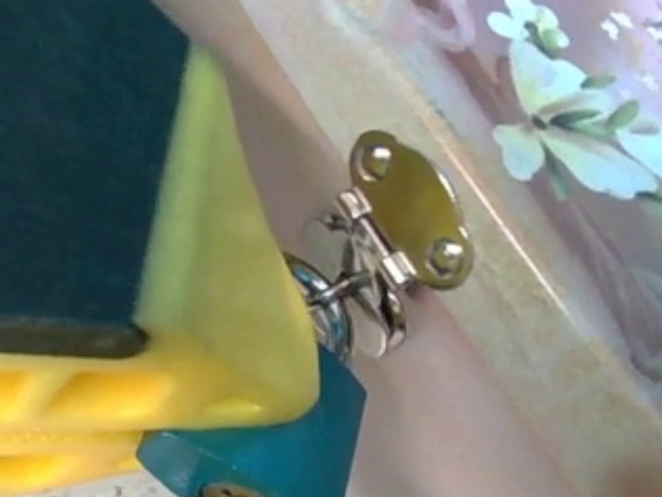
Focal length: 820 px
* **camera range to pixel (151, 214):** 66 mm
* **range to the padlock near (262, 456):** 95 mm
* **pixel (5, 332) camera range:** 53 mm
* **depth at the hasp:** 114 mm
